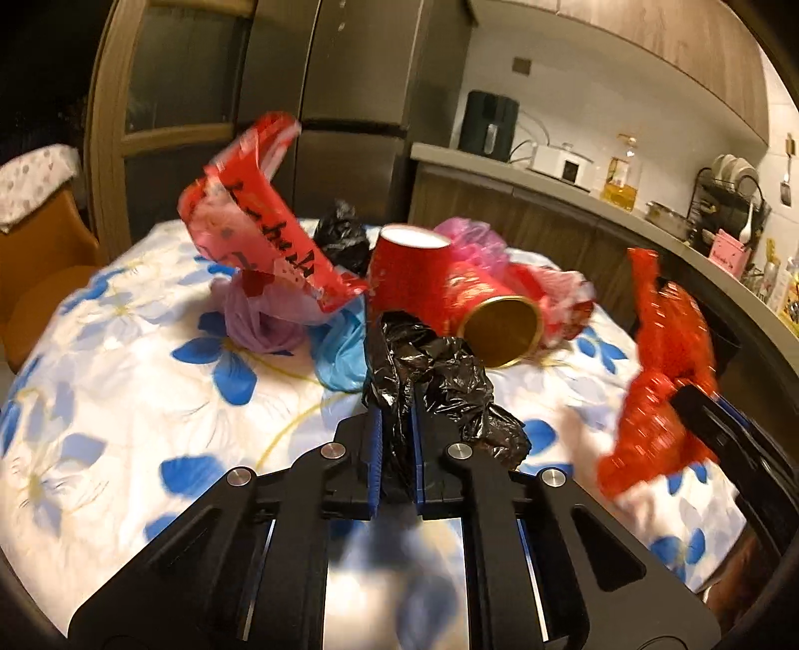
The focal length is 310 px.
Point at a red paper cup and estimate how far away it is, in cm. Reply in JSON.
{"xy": [409, 265], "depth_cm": 19.3}
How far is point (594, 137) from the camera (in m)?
1.021
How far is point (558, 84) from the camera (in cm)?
96.4
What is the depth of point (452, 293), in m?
0.227
